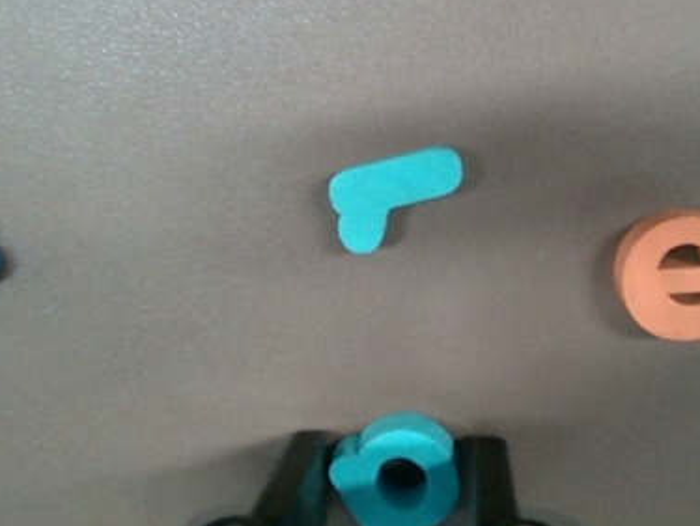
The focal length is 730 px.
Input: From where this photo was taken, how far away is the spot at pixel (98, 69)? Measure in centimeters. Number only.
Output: 14.7
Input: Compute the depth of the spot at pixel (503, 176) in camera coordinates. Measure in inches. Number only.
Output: 5.6
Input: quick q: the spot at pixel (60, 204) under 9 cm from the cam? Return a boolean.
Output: false
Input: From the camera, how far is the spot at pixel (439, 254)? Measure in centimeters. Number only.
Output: 14.7
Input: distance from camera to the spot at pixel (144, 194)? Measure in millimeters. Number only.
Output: 152
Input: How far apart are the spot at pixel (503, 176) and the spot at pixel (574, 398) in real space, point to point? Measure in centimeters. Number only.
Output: 5.0
